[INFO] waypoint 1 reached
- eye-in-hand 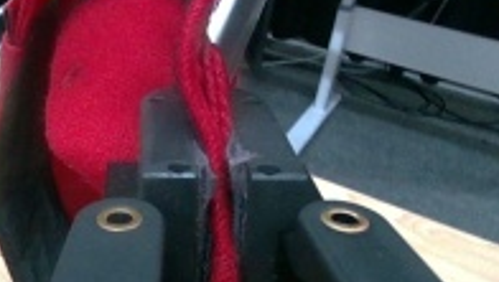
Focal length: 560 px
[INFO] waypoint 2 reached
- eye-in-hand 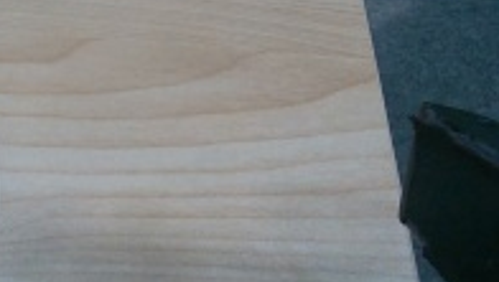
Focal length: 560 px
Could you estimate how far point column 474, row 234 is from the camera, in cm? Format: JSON {"value_cm": 9}
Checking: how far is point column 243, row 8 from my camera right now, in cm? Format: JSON {"value_cm": 19}
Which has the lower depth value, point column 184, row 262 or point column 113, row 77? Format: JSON {"value": "point column 184, row 262"}
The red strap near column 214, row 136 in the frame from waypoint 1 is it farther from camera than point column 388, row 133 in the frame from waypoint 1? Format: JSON {"value": false}
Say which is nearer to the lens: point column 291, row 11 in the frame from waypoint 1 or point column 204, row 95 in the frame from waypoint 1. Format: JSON {"value": "point column 204, row 95 in the frame from waypoint 1"}
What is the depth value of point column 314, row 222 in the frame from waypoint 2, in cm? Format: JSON {"value_cm": 14}
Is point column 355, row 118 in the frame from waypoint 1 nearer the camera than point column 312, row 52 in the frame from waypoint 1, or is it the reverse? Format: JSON {"value": "point column 355, row 118 in the frame from waypoint 1"}
